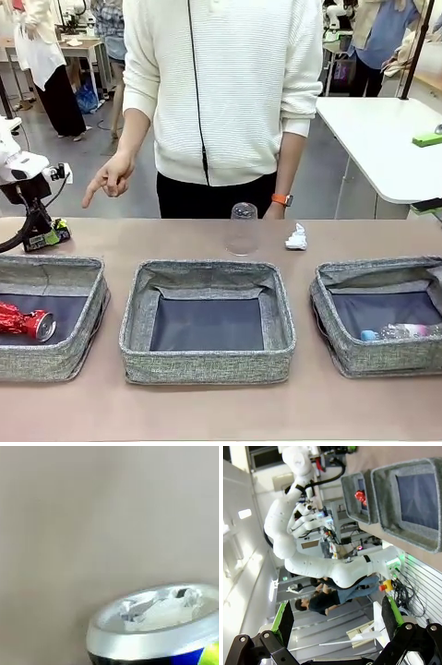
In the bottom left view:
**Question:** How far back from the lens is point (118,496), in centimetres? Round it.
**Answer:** about 15 centimetres

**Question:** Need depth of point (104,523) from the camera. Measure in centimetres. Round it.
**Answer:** about 15 centimetres

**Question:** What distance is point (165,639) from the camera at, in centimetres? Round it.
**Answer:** about 11 centimetres

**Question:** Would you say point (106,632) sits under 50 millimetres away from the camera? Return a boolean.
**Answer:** false

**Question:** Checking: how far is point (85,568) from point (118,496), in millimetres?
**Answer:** about 29 millimetres

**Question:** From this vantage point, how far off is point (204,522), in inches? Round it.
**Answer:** about 6 inches

